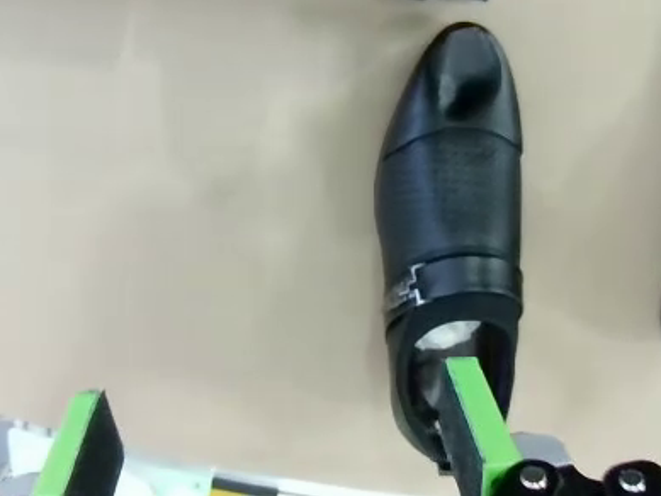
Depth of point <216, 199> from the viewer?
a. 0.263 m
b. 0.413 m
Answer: b. 0.413 m
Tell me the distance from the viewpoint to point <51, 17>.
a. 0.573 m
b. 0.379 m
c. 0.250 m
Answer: b. 0.379 m
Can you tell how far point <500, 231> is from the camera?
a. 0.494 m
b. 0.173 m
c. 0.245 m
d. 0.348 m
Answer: d. 0.348 m
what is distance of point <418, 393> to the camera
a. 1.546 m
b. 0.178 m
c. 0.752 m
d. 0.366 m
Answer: d. 0.366 m
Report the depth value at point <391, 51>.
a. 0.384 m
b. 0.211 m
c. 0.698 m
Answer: a. 0.384 m
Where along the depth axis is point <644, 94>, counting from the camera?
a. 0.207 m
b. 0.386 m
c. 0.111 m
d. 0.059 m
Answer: b. 0.386 m
